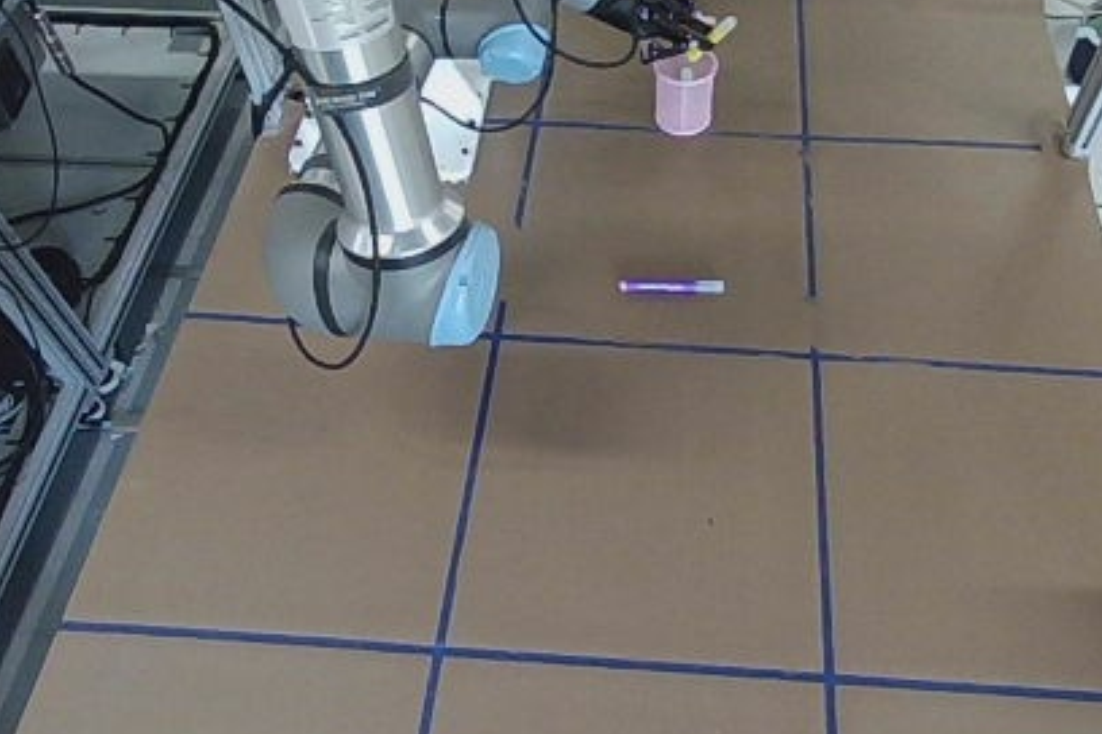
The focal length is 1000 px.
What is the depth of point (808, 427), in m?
1.180
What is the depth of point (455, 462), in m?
1.152
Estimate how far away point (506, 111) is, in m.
1.496
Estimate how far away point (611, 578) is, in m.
1.067
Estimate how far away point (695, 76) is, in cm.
140.1
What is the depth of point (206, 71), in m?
2.635
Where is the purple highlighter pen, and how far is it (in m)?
(633, 284), 1.293 m
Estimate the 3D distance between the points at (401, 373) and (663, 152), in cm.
51.3
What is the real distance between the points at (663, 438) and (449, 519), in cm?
26.3
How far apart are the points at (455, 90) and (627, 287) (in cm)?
40.9
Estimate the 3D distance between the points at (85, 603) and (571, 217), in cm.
74.9
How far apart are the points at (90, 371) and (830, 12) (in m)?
1.664
